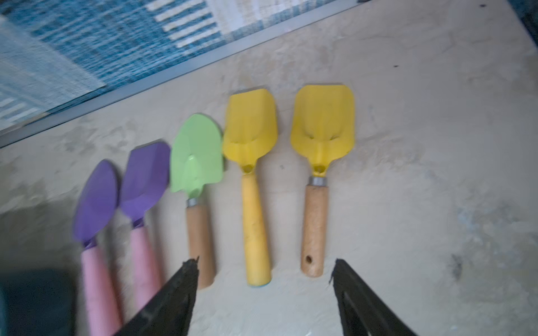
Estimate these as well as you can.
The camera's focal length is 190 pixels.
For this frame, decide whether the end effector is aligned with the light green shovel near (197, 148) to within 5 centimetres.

No.

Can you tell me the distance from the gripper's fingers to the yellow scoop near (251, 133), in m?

0.14 metres.

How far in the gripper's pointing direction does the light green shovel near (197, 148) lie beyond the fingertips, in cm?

About 15 centimetres along the axis.

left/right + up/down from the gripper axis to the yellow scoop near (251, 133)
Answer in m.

It's 0.02 metres to the left and 0.03 metres up in the gripper's frame.

